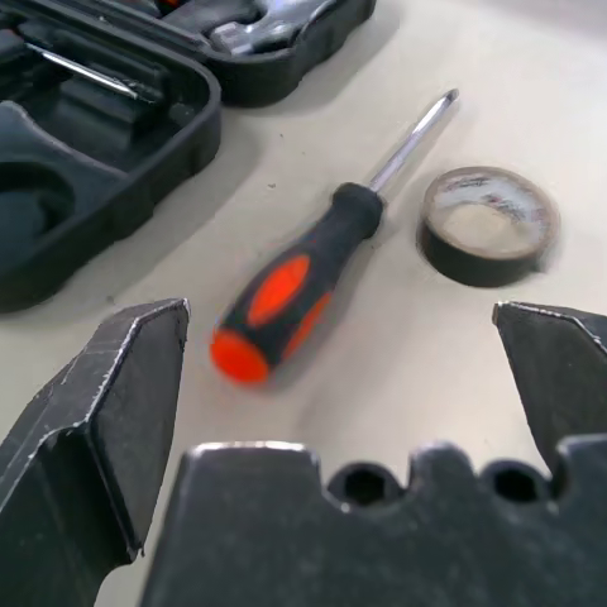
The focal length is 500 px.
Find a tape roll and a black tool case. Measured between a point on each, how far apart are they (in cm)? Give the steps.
Tape roll: at (488, 226), depth ≈ 19.7 cm
Black tool case: at (39, 165), depth ≈ 19.1 cm
Gap across the image ≈ 17.7 cm
Depth gap = 19.7 - 19.1 = 0.6 cm
Total distance = √(gap across the image² + depth gap²) = √(17.7² + 0.6²) = 17.7 cm
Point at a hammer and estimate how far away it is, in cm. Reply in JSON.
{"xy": [283, 19], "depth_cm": 24.7}
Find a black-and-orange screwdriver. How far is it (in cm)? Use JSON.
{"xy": [272, 316], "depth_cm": 16.0}
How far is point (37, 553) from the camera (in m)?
0.055
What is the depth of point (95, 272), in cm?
18.9
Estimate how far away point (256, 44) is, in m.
0.237
